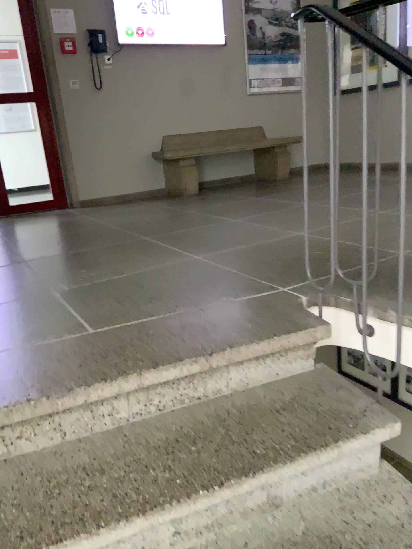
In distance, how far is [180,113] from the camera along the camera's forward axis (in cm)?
497

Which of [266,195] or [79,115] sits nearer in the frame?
[266,195]

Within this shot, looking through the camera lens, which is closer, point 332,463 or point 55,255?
point 332,463

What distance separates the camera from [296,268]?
2053 mm

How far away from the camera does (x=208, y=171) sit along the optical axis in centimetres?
496

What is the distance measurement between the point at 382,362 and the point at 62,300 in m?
1.24

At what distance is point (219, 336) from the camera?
1.42 metres

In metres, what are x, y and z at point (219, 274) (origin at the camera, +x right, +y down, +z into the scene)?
(0.06, 0.03, 2.03)

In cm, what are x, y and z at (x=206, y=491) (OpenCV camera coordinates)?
(0, 51, 105)

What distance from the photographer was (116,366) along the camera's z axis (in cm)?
128

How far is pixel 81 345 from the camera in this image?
1.44 metres

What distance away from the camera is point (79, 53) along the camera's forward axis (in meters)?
4.33

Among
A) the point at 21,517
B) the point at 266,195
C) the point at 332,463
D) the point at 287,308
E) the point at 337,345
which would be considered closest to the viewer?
the point at 21,517

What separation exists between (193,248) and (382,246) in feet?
4.12

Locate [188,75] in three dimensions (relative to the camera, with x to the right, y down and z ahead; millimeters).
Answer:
(-173, -2070, 4902)

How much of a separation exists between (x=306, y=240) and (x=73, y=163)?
2940 millimetres

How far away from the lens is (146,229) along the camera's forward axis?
3.19m

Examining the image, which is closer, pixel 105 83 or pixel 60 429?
pixel 60 429

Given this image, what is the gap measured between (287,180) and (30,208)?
105 inches

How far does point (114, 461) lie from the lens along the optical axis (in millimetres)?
1156

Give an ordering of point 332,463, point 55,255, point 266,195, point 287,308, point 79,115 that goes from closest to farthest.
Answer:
point 332,463
point 287,308
point 55,255
point 266,195
point 79,115

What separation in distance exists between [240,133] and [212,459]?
432cm

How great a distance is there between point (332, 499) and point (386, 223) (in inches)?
30.8
